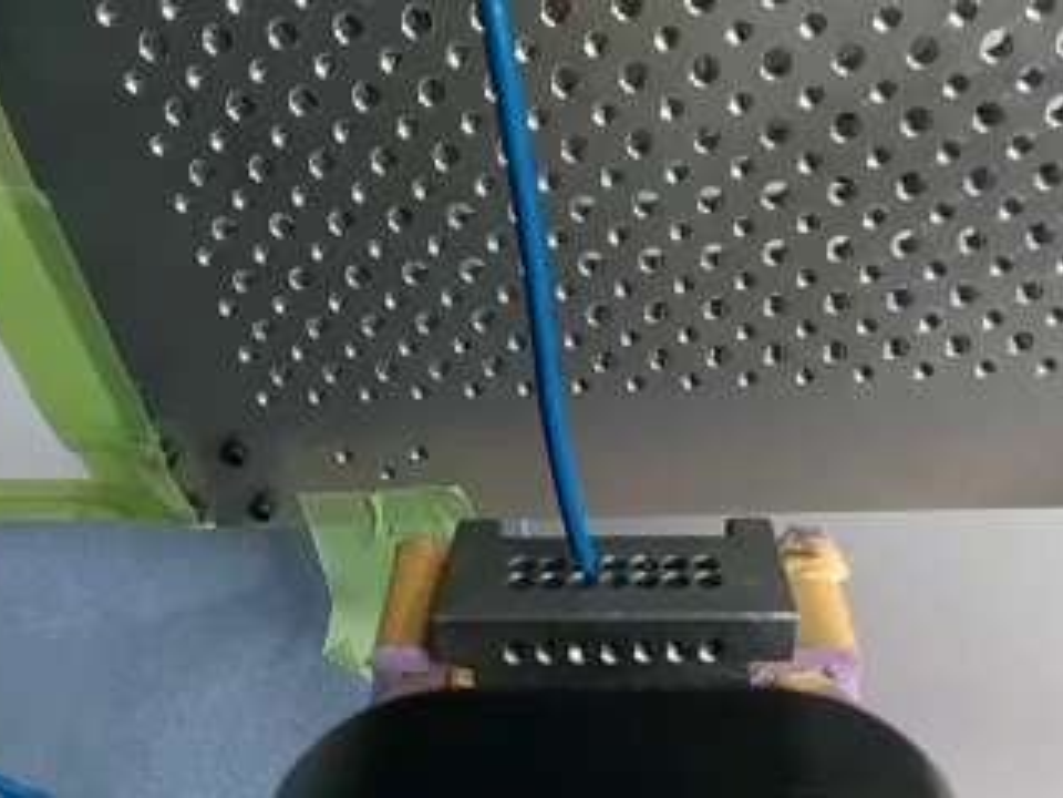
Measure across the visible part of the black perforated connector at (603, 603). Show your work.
Physical span ~ 3.9 cm
Opposite edges: (433, 603), (792, 603)
Span in pixels = 792 - 433 = 359 px
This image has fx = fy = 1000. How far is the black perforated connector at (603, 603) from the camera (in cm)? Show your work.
Depth = focal length * physical span / span in pixels = 1000 * 3.9 / 359 = 10.9 cm
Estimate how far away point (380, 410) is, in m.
0.374
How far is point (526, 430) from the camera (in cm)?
37.4
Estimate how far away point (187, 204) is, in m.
0.327
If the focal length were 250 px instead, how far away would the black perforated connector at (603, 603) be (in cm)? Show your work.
Depth = focal length * physical span / span in pixels = 250 * 3.9 / 359 = 2.7 cm
